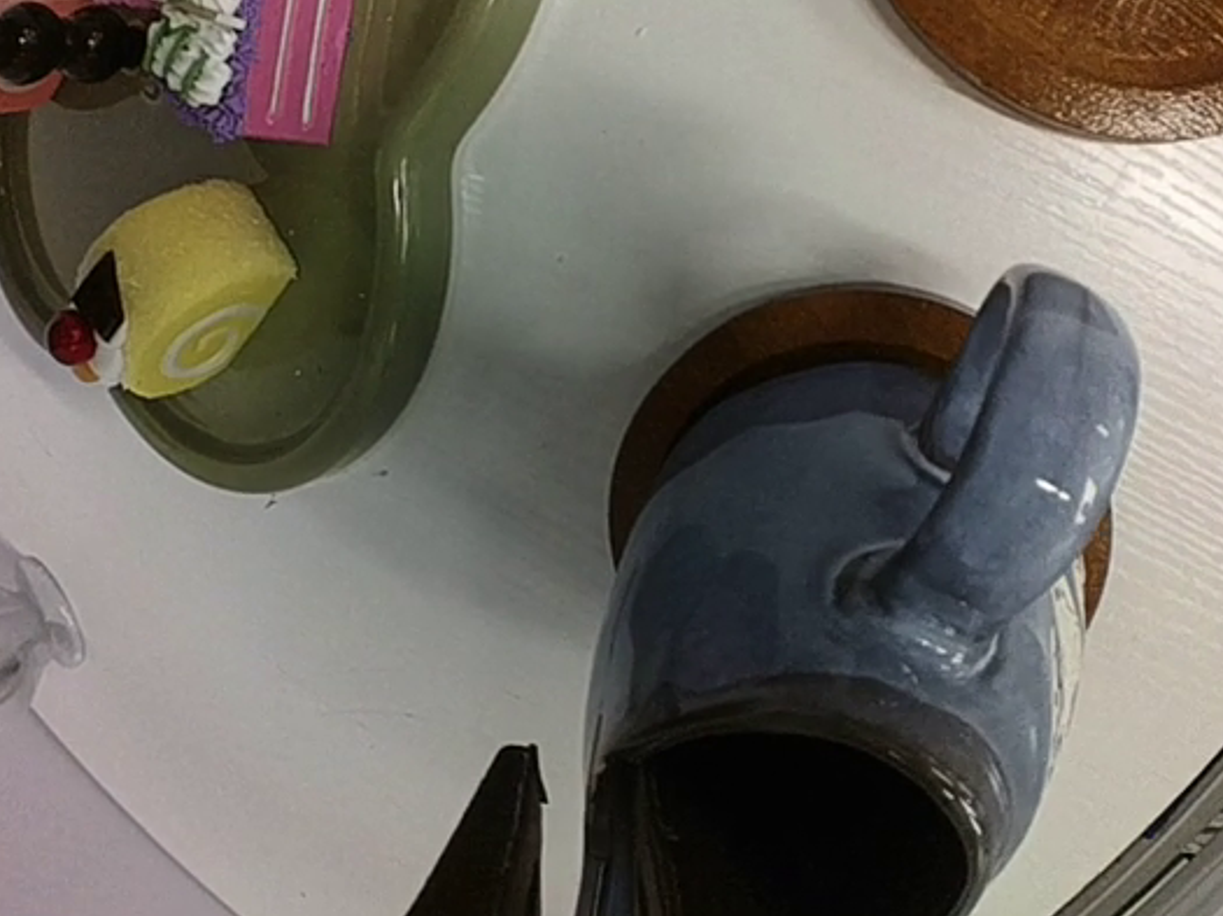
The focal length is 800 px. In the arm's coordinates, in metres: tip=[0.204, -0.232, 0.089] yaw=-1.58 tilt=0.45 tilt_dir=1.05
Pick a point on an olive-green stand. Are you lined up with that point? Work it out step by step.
Olive-green stand: pixel (418, 127)
Going straight down, the gripper lands at: (590, 779)
Error right in the picture ≈ -0.075 m
Error up in the picture ≈ 0.087 m
Picture right, in the arm's axes = (cos(yaw), sin(yaw)) = (cos(-1.58), sin(-1.58)) = (-0.009, -1.000)
Picture up, in the arm's axes = (-sin(yaw), cos(yaw)) = (1.000, -0.009)
Move = error right · picture right + error up · picture up = -0.075 · (-0.009, -1.000) + 0.087 · (1.000, -0.009) = (0.088, 0.074) m
Goal = tip + move = (0.204, -0.232) + (0.088, 0.074) = (0.292, -0.158) m
Length of the move = √(0.088² + 0.074²) = 0.115 m
Lined up (within 0.02 m)? 0.115 ≥ 0.02, so no
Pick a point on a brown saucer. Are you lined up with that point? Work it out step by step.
Brown saucer: pixel (686, 395)
Going straight down, the gripper lands at: (590, 779)
Error right in the picture ≈ -0.014 m (measured parallel to the ground, though from here the point appears right of the landing spot)
Error up in the picture ≈ 0.030 m
Picture right, in the arm's axes = (cos(yaw), sin(yaw)) = (cos(-1.58), sin(-1.58)) = (-0.009, -1.000)
Picture up, in the arm's axes = (-sin(yaw), cos(yaw)) = (1.000, -0.009)
Move = error right · picture right + error up · picture up = -0.014 · (-0.009, -1.000) + 0.030 · (1.000, -0.009) = (0.030, 0.014) m
Goal = tip + move = (0.204, -0.232) + (0.030, 0.014) = (0.234, -0.218) m
Length of the move = √(0.030² + 0.014²) = 0.033 m
Lined up (within 0.02 m)? 0.033 ≥ 0.02, so no
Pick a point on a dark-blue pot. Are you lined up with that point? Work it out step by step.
Dark-blue pot: pixel (802, 616)
Going straight down, the gripper lands at: (590, 779)
Error right in the picture ≈ 0.023 m
Error up in the picture ≈ 0.025 m
Picture right, in the arm's axes = (cos(yaw), sin(yaw)) = (cos(-1.58), sin(-1.58)) = (-0.009, -1.000)
Picture up, in the arm's axes = (-sin(yaw), cos(yaw)) = (1.000, -0.009)
Move = error right · picture right + error up · picture up = 0.023 · (-0.009, -1.000) + 0.025 · (1.000, -0.009) = (0.025, -0.023) m
Goal = tip + move = (0.204, -0.232) + (0.025, -0.023) = (0.229, -0.255) m
Length of the move = √(0.025² + (-0.023)²) = 0.034 m
Lined up (within 0.02 m)? 0.034 ≥ 0.02, so no
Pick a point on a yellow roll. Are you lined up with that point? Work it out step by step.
Yellow roll: pixel (185, 290)
Going straight down, the gripper lands at: (590, 779)
Error right in the picture ≈ -0.131 m
Error up in the picture ≈ 0.051 m
Picture right, in the arm's axes = (cos(yaw), sin(yaw)) = (cos(-1.58), sin(-1.58)) = (-0.009, -1.000)
Picture up, in the arm's axes = (-sin(yaw), cos(yaw)) = (1.000, -0.009)
Move = error right · picture right + error up · picture up = -0.131 · (-0.009, -1.000) + 0.051 · (1.000, -0.009) = (0.052, 0.131) m
Goal = tip + move = (0.204, -0.232) + (0.052, 0.131) = (0.256, -0.101) m
Length of the move = √(0.052² + 0.131²) = 0.141 m
Lined up (within 0.02 m)? 0.141 ≥ 0.02, so no
